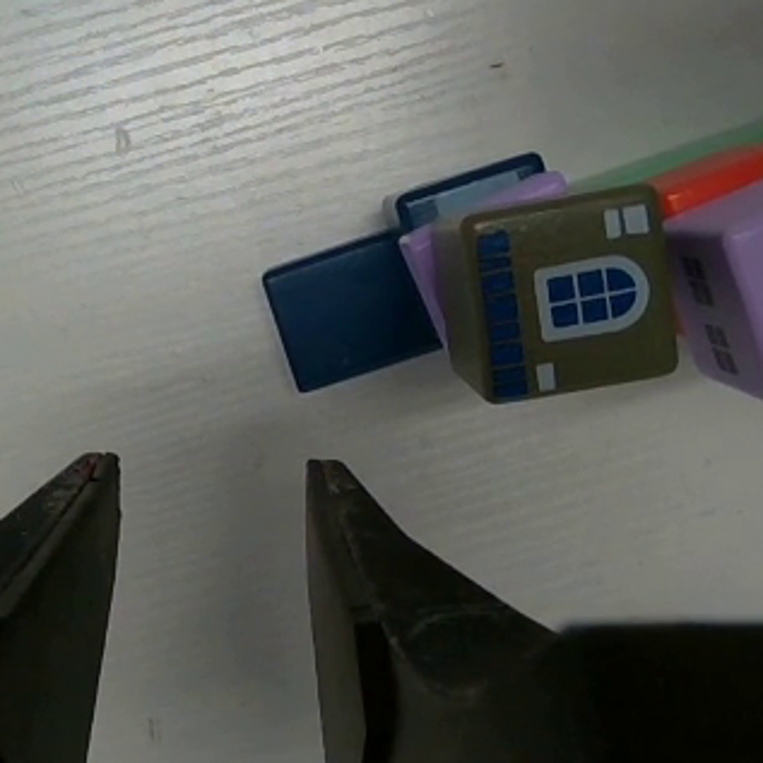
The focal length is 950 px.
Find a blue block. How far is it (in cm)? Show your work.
Position in the image: (347, 309)
Edge pixels: (329, 249), (370, 372)
Size in pixels = √((370 − 329)² + (372 − 249)²) = 130 px
True size ≈ 3.0 cm
Distance from the camera = focal length × true size / size in pixels = 950 × 3.0 / 130 = 21.9 cm
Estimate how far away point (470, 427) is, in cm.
23.4
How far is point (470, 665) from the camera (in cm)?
7.0
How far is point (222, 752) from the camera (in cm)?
25.1
